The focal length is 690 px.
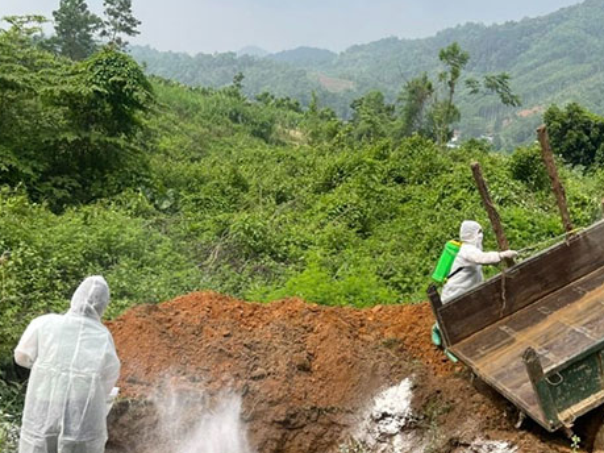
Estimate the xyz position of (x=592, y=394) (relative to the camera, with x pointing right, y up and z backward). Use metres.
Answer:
(2.12, -1.22, -4.92)

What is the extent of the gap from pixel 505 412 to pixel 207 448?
2.46 meters

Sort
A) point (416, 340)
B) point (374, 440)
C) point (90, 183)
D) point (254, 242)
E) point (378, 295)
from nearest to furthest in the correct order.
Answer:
point (374, 440) < point (416, 340) < point (378, 295) < point (254, 242) < point (90, 183)

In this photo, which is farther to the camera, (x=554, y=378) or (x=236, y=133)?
(x=236, y=133)

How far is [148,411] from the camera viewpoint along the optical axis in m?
5.77

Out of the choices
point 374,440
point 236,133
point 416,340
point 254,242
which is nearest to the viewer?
point 374,440

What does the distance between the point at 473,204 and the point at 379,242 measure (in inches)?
86.7

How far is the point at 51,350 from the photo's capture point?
14.1 ft

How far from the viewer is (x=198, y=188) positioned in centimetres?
1588

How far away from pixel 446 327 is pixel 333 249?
5565 millimetres

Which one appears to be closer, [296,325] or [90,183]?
[296,325]

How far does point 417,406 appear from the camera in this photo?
6000 millimetres

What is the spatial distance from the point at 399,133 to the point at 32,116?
21.5 m

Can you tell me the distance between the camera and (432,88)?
2890 cm

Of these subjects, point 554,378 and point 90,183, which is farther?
point 90,183

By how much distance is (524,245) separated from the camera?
10.6 metres

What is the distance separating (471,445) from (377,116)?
28.9m

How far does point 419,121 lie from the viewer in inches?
1388

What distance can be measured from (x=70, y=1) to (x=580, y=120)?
29436 millimetres

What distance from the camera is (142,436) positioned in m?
5.61

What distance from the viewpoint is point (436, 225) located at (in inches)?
460

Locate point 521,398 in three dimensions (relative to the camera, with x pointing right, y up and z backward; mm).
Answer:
(1730, -1350, -5351)

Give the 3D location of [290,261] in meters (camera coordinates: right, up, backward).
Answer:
(-0.19, -0.57, -11.42)
